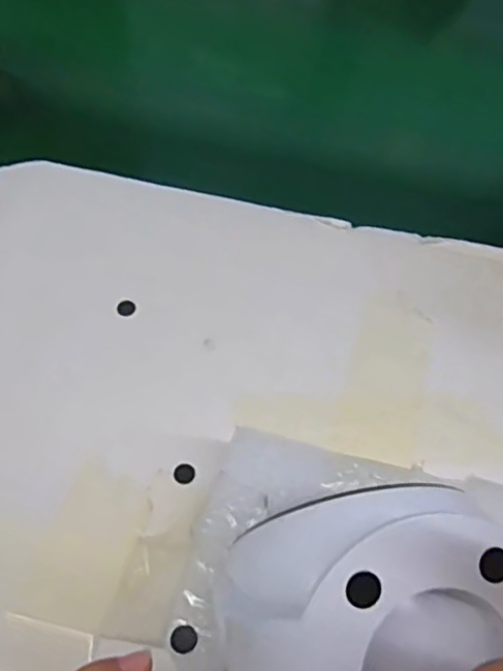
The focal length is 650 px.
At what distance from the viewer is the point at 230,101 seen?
4.661 feet

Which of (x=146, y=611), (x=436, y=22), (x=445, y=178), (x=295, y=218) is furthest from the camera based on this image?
(x=445, y=178)

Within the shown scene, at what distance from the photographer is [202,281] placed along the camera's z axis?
394mm

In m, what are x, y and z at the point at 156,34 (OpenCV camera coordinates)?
(-0.186, -0.598, 1.308)

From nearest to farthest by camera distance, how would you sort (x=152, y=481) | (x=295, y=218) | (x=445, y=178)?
1. (x=152, y=481)
2. (x=295, y=218)
3. (x=445, y=178)

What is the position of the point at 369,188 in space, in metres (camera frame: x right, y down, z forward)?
(0.269, -0.334, 1.460)

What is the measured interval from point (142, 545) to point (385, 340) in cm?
16.8

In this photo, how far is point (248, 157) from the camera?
150.5 centimetres

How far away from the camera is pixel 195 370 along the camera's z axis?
1.192ft

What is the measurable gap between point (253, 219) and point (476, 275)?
14.5 cm

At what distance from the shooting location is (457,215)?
1.39 metres

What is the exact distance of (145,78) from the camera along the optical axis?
4.510 feet

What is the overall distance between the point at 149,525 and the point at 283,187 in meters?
1.30

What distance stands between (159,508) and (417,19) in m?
1.19

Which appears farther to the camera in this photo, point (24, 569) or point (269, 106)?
point (269, 106)

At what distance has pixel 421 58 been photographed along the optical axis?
1257 millimetres

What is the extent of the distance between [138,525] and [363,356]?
0.479 feet

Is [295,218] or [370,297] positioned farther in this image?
[295,218]

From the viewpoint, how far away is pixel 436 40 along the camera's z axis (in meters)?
1.23

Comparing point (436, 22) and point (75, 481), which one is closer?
point (75, 481)

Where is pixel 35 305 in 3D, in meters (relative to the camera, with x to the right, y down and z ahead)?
(-0.123, -0.018, 0.386)

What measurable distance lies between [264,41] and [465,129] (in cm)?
44.3

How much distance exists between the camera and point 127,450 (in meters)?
0.34
